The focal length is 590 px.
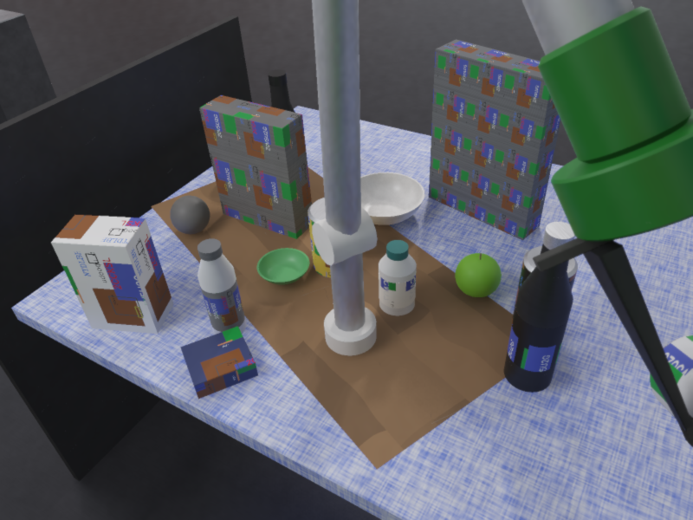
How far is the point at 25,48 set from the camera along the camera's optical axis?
238.2 centimetres

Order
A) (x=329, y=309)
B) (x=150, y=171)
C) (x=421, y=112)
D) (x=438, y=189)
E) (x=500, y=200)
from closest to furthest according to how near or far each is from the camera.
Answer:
(x=329, y=309), (x=500, y=200), (x=438, y=189), (x=150, y=171), (x=421, y=112)

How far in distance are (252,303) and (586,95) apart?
682mm

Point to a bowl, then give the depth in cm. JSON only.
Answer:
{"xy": [390, 197], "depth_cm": 106.9}

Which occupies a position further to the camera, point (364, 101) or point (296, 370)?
point (364, 101)

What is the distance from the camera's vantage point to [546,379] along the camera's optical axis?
28.38 inches

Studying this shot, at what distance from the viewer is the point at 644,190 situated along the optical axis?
250 mm

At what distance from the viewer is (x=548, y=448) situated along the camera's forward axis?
0.67 metres

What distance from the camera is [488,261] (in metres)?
0.84

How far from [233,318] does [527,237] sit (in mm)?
500

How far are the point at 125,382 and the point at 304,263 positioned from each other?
716mm

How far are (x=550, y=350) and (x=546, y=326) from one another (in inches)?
1.73

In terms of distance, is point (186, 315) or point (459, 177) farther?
point (459, 177)

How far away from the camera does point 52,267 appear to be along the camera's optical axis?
3.688ft

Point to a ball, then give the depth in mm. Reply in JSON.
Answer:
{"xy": [190, 214], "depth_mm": 979}

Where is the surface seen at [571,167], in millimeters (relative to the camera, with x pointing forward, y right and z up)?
(299, 115, 47)

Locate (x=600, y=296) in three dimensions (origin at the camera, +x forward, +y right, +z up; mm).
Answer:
(857, 372, -54)

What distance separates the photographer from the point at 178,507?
1.30m

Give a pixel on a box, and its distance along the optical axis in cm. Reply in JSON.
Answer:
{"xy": [114, 272], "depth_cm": 77.3}

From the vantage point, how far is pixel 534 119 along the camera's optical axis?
83.9 centimetres
